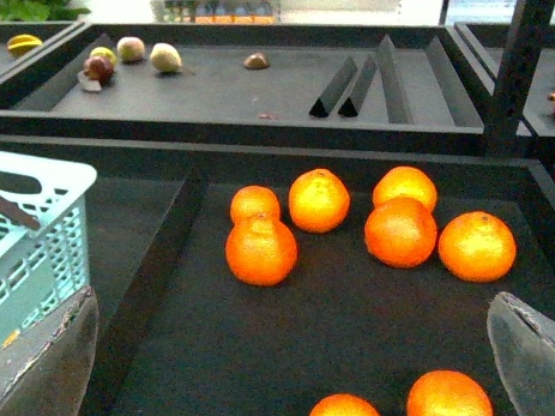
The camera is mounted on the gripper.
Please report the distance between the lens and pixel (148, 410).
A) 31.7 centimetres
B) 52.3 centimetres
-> B
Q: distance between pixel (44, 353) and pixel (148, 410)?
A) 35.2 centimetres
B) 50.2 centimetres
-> B
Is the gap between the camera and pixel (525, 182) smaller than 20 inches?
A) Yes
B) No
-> B
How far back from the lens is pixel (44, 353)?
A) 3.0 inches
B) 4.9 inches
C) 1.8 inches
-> A
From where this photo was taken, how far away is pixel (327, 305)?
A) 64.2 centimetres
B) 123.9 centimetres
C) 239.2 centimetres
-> A
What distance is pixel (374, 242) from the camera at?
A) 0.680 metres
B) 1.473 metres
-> A
